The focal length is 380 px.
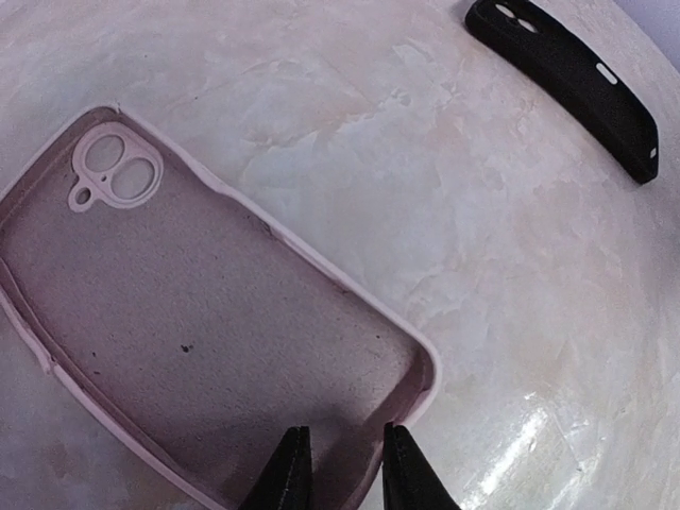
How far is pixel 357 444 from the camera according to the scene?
0.337 ft

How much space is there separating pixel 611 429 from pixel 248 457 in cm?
14.9

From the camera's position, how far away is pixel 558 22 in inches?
7.48

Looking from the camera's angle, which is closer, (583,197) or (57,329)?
(57,329)

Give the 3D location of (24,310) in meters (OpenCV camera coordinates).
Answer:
(-0.103, 0.018, 0.091)

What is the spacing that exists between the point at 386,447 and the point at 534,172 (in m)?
0.13

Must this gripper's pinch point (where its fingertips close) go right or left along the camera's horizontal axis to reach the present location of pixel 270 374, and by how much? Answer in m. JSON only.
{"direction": "left", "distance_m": 0.022}

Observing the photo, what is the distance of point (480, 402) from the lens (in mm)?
115

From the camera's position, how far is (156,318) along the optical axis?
0.10m

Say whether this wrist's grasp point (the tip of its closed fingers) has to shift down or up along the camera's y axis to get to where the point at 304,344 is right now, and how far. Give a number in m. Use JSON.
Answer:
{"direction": "up", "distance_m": 0.025}

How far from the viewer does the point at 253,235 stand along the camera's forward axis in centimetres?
11.2

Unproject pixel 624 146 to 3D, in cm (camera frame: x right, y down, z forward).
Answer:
(16.5, -6.4, 16.9)

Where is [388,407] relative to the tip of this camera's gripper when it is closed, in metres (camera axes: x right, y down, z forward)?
(0.013, -0.004, 0.014)

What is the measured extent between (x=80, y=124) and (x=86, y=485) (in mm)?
126

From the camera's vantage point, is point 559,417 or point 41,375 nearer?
point 41,375

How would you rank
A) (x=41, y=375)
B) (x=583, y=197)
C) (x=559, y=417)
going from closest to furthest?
(x=41, y=375), (x=559, y=417), (x=583, y=197)

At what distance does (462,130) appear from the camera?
15.0 cm

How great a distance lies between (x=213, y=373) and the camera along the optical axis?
9.9 centimetres

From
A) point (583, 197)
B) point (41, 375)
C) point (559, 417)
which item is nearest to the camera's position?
point (41, 375)

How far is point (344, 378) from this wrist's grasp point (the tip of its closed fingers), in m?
0.02

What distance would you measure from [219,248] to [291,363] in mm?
41

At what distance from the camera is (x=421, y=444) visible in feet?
0.35

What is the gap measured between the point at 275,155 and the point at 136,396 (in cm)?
9.1

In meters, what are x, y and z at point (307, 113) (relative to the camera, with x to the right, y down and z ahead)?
(-0.013, -0.054, 0.136)

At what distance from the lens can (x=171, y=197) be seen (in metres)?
0.11

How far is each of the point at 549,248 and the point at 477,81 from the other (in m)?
0.09
